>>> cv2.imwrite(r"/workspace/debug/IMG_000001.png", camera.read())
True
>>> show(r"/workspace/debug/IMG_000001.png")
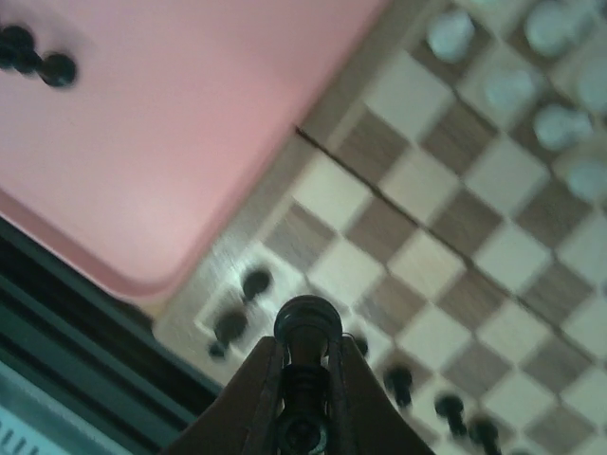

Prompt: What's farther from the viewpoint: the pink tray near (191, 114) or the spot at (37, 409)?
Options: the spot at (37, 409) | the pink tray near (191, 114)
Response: the spot at (37, 409)

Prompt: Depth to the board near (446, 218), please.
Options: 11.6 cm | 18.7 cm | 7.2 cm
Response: 18.7 cm

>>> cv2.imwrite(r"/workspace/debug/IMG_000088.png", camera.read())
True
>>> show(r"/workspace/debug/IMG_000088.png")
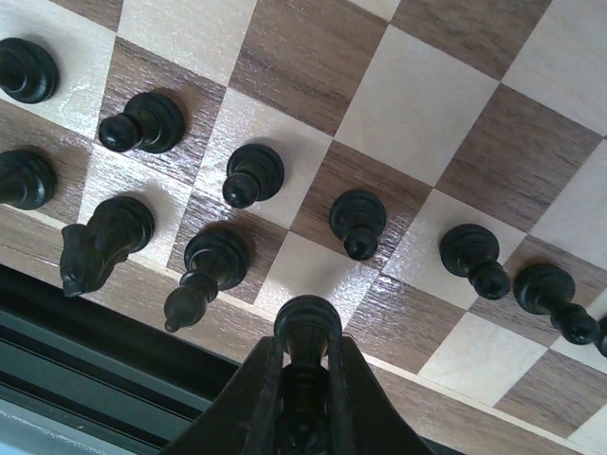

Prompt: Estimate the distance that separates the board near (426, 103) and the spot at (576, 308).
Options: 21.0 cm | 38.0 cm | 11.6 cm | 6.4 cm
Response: 6.4 cm

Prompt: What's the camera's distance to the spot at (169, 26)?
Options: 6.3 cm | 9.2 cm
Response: 9.2 cm

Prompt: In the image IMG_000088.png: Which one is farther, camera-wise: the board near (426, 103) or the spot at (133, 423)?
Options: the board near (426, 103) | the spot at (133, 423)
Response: the spot at (133, 423)

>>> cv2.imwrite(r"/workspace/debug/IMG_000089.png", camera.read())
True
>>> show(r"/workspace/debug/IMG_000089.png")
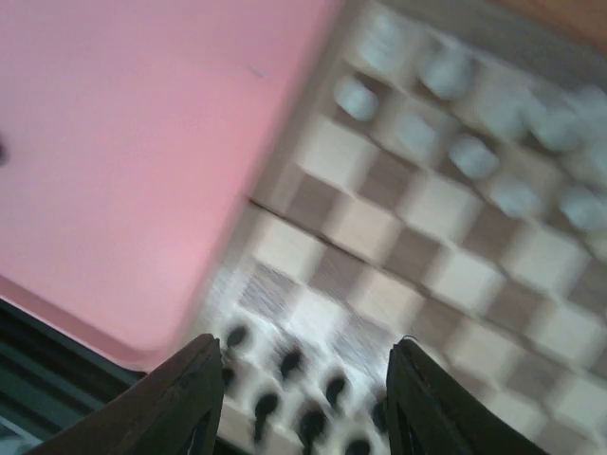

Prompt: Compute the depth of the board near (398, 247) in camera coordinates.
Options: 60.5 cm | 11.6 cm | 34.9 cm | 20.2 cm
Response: 20.2 cm

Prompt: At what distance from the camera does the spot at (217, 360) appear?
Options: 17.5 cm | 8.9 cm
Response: 8.9 cm

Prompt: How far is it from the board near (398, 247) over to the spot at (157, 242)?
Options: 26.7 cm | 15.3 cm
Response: 15.3 cm

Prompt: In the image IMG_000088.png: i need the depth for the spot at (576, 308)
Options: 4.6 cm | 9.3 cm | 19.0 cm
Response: 9.3 cm

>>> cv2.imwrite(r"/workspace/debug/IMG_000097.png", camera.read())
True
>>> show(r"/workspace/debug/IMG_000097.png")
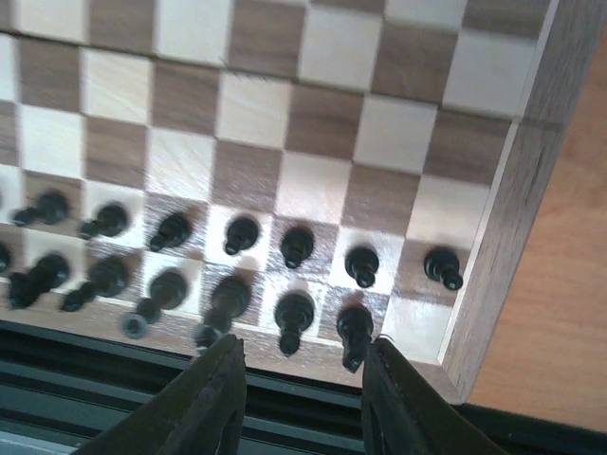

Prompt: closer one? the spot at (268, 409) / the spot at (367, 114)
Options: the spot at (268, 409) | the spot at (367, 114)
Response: the spot at (367, 114)

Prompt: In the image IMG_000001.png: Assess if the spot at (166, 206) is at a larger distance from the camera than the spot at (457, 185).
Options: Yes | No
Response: Yes

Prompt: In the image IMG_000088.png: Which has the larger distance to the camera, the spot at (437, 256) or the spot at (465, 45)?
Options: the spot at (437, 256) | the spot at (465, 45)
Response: the spot at (437, 256)

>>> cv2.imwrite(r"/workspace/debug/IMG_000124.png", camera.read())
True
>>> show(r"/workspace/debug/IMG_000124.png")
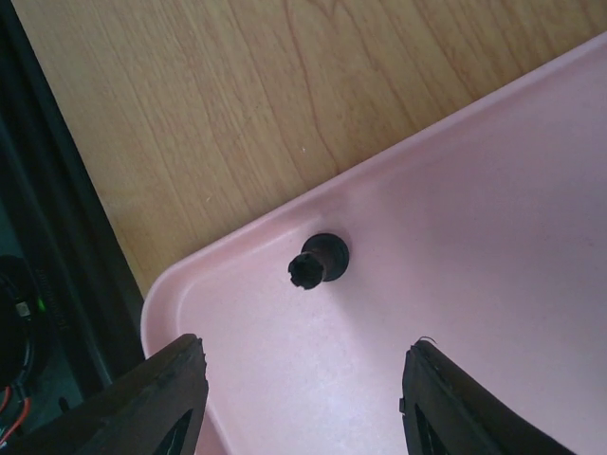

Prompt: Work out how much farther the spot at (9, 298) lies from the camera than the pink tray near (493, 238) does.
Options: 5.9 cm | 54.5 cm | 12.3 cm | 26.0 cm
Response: 5.9 cm

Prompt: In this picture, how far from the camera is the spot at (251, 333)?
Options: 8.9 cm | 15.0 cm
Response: 15.0 cm

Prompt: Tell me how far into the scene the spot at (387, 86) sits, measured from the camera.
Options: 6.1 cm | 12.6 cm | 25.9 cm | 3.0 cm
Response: 12.6 cm

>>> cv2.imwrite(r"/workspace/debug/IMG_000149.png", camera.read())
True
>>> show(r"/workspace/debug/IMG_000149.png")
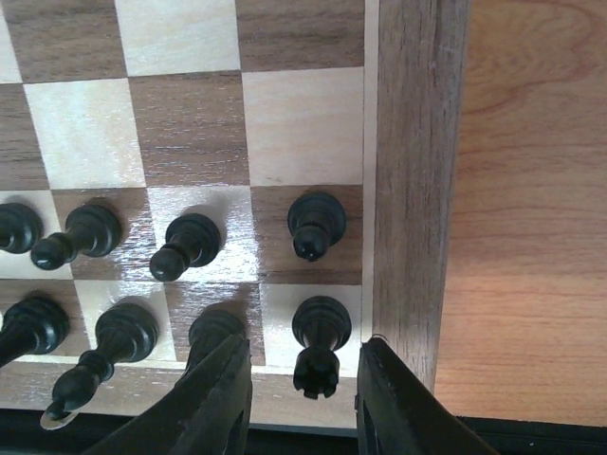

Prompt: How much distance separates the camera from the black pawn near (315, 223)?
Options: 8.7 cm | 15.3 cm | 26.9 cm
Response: 8.7 cm

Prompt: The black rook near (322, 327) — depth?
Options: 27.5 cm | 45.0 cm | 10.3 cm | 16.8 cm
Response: 10.3 cm

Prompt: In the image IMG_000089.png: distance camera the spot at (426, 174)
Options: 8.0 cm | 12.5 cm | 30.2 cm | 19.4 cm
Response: 19.4 cm

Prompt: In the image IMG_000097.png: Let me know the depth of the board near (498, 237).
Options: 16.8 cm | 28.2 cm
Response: 16.8 cm

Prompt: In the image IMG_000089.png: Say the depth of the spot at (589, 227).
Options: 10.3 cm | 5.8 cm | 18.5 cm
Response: 18.5 cm

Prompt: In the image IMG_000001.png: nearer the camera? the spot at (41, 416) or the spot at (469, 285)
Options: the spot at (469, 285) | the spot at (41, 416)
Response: the spot at (469, 285)

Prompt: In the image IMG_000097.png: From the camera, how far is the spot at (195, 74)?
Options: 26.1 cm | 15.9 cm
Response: 15.9 cm

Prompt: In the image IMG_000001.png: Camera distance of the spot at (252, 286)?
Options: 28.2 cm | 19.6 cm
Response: 19.6 cm

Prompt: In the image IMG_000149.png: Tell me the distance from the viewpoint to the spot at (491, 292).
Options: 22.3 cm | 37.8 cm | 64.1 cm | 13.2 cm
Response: 13.2 cm

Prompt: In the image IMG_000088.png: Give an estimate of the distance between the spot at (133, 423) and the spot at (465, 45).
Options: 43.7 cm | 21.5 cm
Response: 21.5 cm

